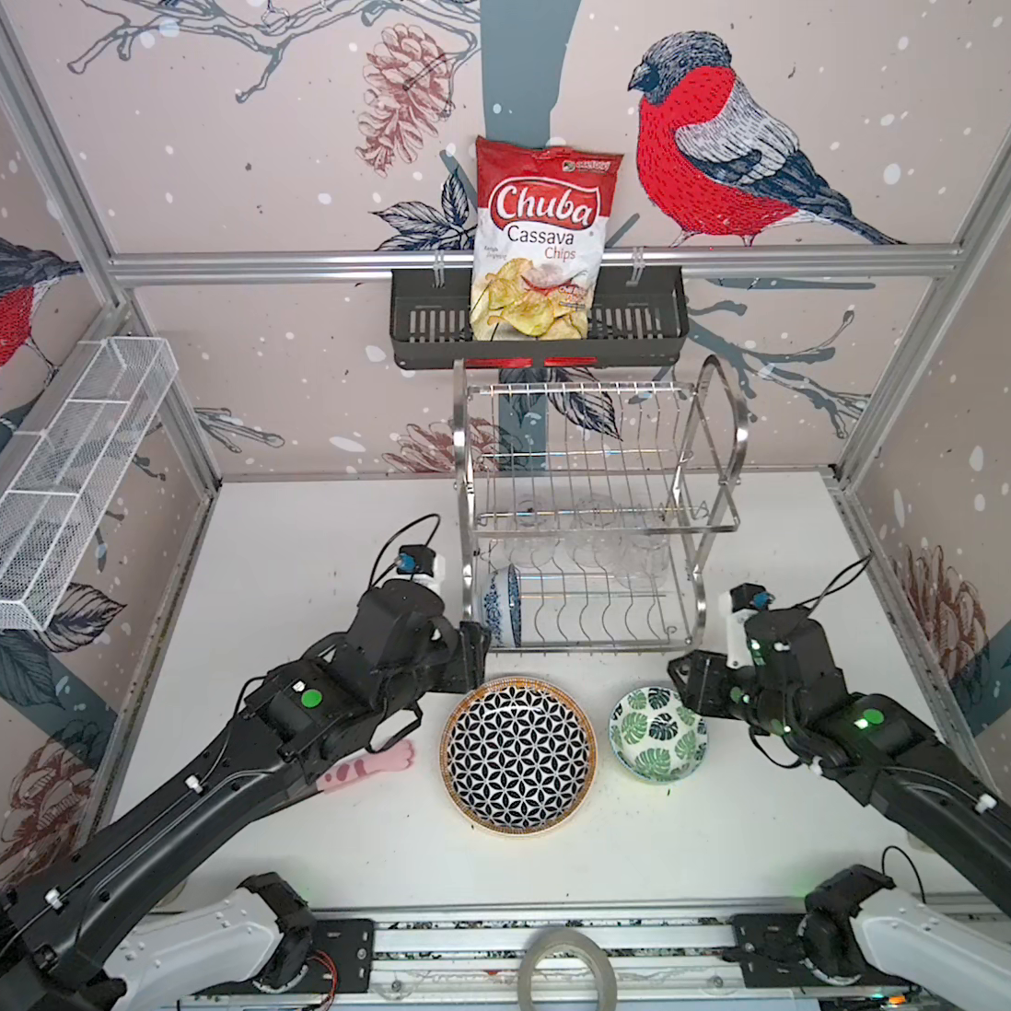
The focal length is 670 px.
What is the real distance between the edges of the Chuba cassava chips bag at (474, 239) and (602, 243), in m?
0.165
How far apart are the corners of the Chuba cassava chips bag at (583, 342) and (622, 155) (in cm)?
23.2
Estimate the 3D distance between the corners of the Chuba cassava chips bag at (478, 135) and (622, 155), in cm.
18.3
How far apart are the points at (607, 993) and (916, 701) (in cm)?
60.2
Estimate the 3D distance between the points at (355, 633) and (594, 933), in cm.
49.7
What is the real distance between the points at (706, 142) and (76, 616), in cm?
104.4
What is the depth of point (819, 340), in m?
1.073
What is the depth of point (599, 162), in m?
0.839
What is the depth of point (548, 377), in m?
1.137
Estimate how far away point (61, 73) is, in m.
0.782
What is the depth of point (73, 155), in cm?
84.9
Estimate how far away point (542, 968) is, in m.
0.743
